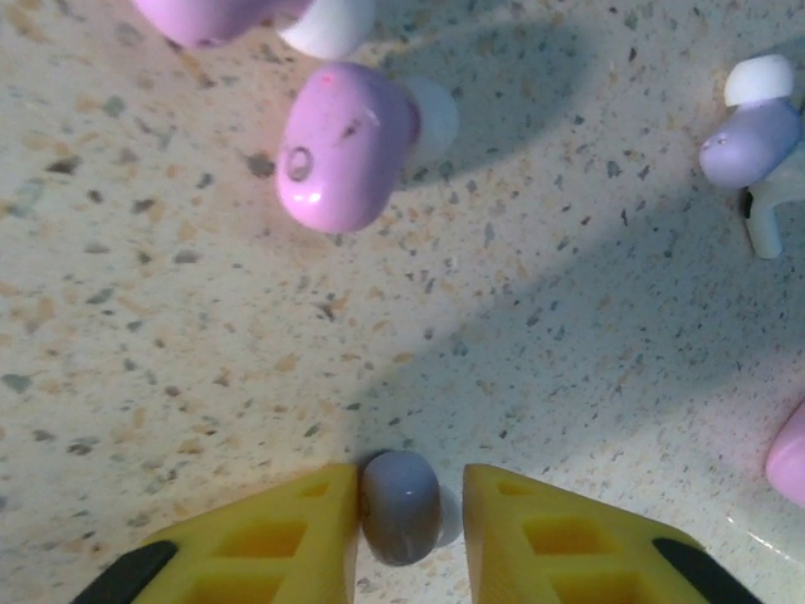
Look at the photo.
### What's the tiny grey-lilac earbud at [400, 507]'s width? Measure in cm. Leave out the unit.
1.5

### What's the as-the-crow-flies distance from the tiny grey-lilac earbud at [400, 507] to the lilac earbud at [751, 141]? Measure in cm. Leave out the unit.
10.0

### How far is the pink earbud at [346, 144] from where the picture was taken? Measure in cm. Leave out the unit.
5.8

